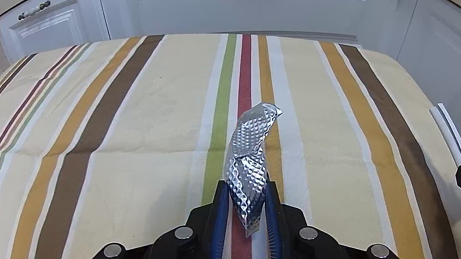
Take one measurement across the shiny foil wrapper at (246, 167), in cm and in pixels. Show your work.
Actual size ≈ 2.3 cm
Opposite edges: (225, 163), (267, 171)
Size in pixels = √((267 − 225)² + (171 − 163)²) = 43 px
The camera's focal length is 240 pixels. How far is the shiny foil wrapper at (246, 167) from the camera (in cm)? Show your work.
Depth = focal length × actual size ÷ size in pixels = 240 × 2.3 ÷ 43 = 12.8 cm
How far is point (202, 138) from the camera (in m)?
0.180
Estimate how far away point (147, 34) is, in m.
0.505
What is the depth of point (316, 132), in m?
0.187
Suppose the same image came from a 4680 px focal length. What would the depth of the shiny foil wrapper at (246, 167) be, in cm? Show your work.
Depth = focal length × actual size ÷ size in pixels = 4680 × 2.3 ÷ 43 = 250.3 cm
